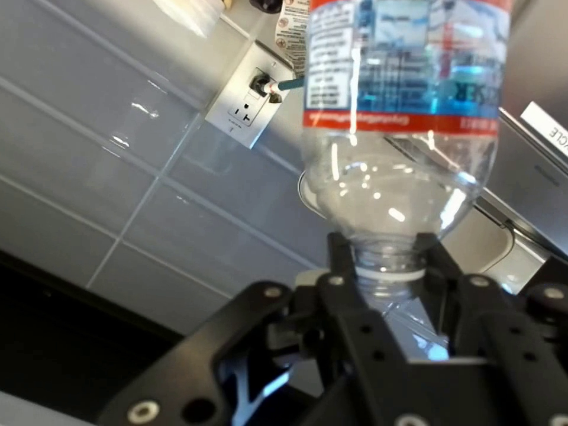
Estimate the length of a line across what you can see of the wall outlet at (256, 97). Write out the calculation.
Physical span ≈ 6.7 cm
Edges: (229, 80), (276, 111)
Span in pixels = √((276 - 229)² + (111 - 80)²) = 56 px
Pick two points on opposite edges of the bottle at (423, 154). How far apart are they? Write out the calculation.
Physical span ≈ 6.5 cm
Edges: (301, 149), (494, 158)
Span in pixels = √((494 - 301)² + (158 - 149)²) = 193 px
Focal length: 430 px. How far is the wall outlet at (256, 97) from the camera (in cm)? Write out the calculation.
Depth = focal length × physical span / span in pixels = 430 × 6.7 / 56 = 51.4 cm
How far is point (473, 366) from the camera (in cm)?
9.5
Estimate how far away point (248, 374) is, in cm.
10.8
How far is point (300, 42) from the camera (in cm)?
47.9
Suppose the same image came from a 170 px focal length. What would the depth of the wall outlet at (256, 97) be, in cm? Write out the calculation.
Depth = focal length × physical span / span in pixels = 170 × 6.7 / 56 = 20.3 cm
